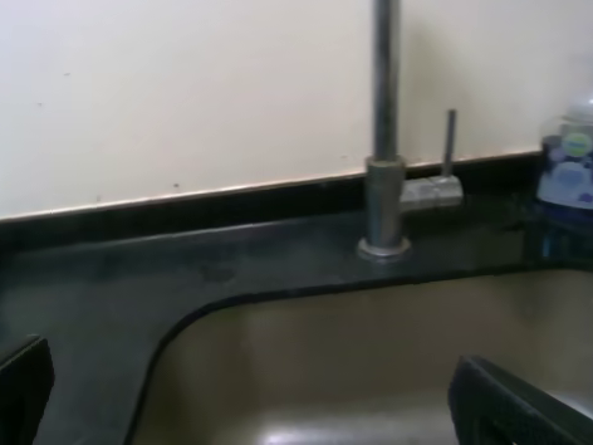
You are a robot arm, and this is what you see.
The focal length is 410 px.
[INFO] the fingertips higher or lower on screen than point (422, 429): higher
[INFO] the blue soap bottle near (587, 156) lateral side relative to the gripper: right
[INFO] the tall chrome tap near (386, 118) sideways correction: right by 11cm
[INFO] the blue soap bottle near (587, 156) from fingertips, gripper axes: right by 32cm, then down by 5cm, then forward by 31cm
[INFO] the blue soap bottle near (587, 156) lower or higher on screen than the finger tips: higher
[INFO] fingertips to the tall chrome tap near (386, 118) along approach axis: 29cm
